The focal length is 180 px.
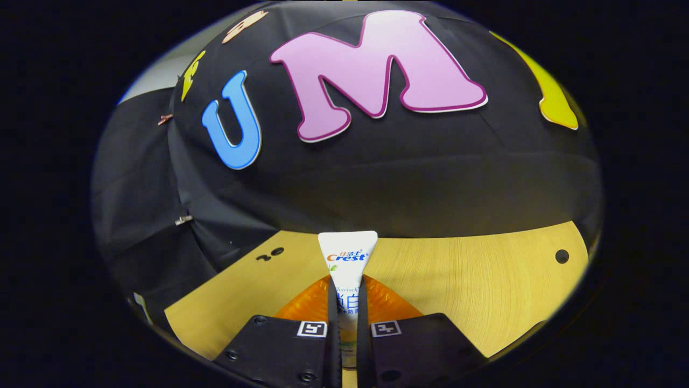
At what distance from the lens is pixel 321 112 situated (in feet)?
0.956

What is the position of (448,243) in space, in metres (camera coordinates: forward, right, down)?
(0.348, 0.246, 0.123)

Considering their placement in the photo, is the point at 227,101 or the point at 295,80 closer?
the point at 295,80

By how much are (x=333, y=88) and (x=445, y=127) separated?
20.9 centimetres

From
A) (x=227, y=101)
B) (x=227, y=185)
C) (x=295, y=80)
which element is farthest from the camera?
(x=227, y=185)

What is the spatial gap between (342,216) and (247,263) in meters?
0.431

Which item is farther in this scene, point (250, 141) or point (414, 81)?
point (250, 141)

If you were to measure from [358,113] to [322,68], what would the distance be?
0.131 meters

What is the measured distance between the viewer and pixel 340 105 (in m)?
0.270

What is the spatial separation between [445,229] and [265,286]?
49.8 cm

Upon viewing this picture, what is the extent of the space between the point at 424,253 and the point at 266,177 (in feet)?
1.599

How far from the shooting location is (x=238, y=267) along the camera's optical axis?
513 mm

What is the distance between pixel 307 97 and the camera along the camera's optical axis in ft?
0.917

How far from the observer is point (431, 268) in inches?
11.85

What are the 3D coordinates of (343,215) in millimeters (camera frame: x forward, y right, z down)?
(457, -5, 52)

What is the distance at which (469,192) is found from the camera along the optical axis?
0.882 feet

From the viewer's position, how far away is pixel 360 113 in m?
0.268

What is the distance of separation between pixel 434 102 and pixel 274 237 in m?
0.795

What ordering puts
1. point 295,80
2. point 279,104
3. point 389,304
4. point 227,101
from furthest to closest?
point 227,101 → point 279,104 → point 295,80 → point 389,304

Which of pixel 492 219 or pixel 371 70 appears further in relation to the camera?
pixel 492 219

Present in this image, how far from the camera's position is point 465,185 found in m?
0.266

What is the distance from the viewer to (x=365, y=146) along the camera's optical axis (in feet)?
1.000

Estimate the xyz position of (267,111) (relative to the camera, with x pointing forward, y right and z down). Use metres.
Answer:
(0.329, -0.183, -0.234)
